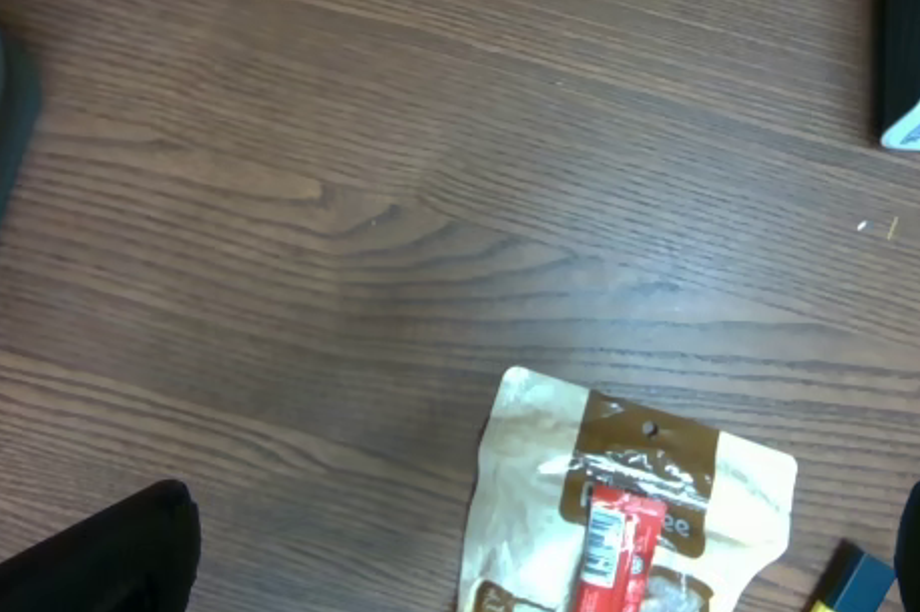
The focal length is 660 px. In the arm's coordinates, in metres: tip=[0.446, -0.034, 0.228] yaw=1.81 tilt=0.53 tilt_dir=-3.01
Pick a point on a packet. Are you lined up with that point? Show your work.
Packet: pixel (573, 440)
Spot straight below the gripper: (504, 390)
Gap right in the picture ≈ 0.034 m
Gap up in the picture ≈ -0.024 m
Picture right, in the arm's axes = (cos(yaw), sin(yaw)) = (cos(1.81), sin(1.81)) = (-0.237, 0.972)
Picture up, in the arm's axes = (-sin(yaw), cos(yaw)) = (-0.972, -0.237)
Move = gap right × picture right + gap up × picture up = 0.034 × (-0.237, 0.972) + (-0.024) × (-0.972, -0.237) = (0.015, 0.039) m
Goal = tip + move = (0.446, -0.034) + (0.015, 0.039) = (0.461, 0.005) m
Distance to move = √(0.015² + 0.039²) = 0.042 m
Lined up (within 0.02 m)? 0.042 ≥ 0.02, so no
